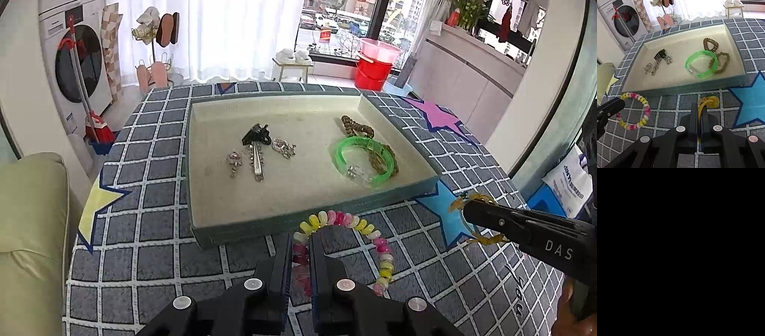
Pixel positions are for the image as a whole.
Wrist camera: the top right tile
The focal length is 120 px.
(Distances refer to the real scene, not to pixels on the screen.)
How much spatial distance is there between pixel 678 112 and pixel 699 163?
10.4 centimetres

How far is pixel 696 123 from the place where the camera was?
0.290 feet

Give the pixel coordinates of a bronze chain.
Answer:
(711, 45)

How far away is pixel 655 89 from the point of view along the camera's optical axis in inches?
9.19

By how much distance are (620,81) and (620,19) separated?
1042 mm

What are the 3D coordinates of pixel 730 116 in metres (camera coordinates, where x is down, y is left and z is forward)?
(0.058, -0.083, 0.181)

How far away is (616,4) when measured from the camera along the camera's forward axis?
1.084 metres

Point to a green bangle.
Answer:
(701, 64)

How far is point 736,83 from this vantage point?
0.200 metres

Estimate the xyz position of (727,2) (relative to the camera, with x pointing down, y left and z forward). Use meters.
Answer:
(-1.142, -0.610, 1.224)

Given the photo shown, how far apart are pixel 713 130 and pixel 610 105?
0.165 m

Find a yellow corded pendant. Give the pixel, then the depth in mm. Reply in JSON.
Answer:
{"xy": [712, 101], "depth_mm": 126}

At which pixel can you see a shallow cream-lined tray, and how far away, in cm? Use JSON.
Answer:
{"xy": [670, 89], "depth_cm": 22.5}

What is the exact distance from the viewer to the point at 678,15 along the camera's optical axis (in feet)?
5.621

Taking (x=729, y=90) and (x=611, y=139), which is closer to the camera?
(x=729, y=90)

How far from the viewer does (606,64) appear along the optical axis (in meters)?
0.615

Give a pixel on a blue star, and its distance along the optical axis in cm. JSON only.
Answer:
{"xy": [758, 101], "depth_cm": 17.4}

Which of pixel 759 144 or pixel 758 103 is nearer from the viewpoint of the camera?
pixel 759 144

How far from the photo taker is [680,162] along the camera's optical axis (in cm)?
16.5

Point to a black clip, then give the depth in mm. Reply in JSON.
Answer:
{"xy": [660, 55], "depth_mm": 326}

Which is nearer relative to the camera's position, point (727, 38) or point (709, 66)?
point (709, 66)

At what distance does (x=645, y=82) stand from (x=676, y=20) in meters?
1.807

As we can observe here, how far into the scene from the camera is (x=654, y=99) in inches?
10.30
